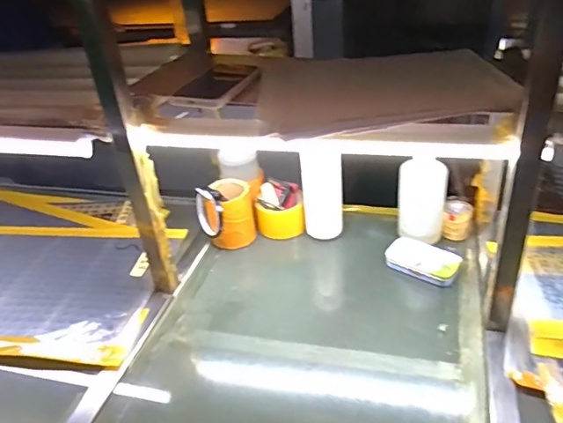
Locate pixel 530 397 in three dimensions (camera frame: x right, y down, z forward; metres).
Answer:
(0.301, 0.223, 0.600)

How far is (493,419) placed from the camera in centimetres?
58.1

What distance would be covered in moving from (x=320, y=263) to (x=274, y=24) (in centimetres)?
110.3

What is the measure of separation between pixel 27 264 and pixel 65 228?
0.359 ft

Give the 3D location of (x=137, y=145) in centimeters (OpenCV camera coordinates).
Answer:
(-19.8, -9.0, 68.4)

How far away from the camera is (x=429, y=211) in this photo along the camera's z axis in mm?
828

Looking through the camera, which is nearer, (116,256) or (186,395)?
(186,395)

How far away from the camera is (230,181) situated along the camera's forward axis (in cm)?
89.7

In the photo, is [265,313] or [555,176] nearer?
[265,313]

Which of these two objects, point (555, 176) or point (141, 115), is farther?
point (555, 176)

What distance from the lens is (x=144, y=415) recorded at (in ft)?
2.077

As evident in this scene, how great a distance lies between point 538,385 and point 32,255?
2.686ft

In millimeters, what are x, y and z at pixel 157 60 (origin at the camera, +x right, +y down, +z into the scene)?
(-205, -251, 826)

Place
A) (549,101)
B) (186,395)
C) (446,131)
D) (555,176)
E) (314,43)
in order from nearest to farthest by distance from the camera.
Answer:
(549,101), (446,131), (186,395), (555,176), (314,43)

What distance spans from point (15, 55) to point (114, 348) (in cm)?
78.1

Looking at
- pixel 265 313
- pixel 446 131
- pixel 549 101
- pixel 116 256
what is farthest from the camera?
pixel 116 256

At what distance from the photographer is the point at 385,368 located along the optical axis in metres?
0.658

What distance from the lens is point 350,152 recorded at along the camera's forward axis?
2.729 ft

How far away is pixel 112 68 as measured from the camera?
2.081 ft

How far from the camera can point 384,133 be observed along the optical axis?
59.8cm

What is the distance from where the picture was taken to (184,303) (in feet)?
2.588

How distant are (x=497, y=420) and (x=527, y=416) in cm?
3.6

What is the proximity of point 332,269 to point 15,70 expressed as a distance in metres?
0.882
